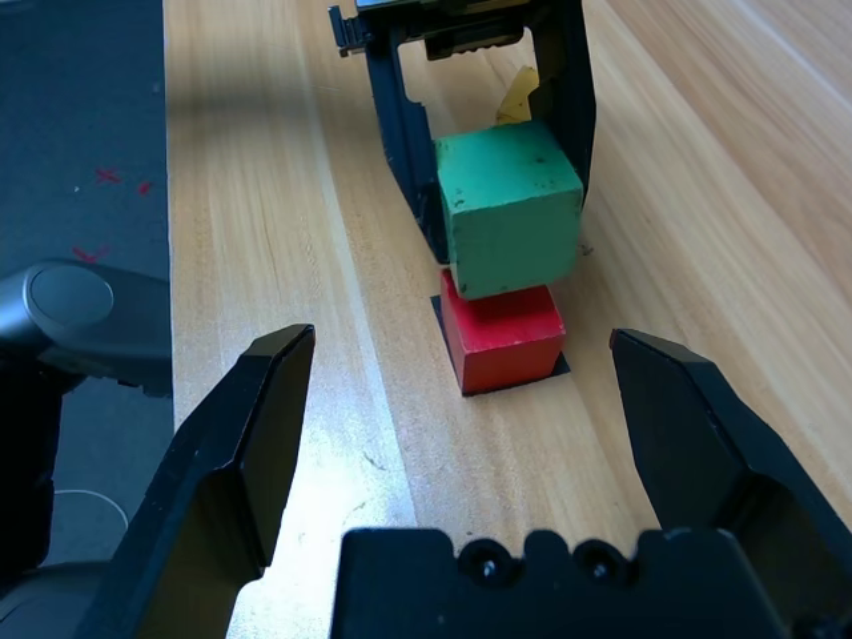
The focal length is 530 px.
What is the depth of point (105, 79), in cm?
169.9
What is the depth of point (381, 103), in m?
0.163
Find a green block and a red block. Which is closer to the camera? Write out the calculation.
Green block: at (511, 205), depth ≈ 15.4 cm
Red block: at (503, 333), depth ≈ 19.5 cm
Compare the depths: 15.4 < 19.5
Closer: green block
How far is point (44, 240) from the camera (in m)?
1.352
